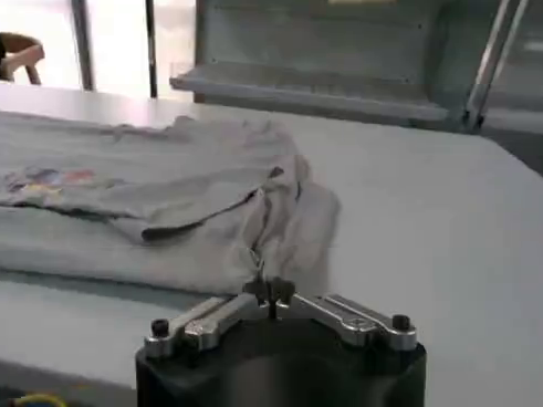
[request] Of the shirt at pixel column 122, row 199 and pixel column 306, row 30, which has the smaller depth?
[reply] shirt at pixel column 122, row 199
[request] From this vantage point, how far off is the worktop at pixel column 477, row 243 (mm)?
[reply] 348
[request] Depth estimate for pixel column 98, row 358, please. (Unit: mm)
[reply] 197
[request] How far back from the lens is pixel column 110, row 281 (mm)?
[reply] 252
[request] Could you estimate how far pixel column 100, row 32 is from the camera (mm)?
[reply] 1802
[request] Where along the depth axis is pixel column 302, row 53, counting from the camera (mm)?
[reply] 1494
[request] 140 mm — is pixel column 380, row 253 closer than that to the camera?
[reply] no
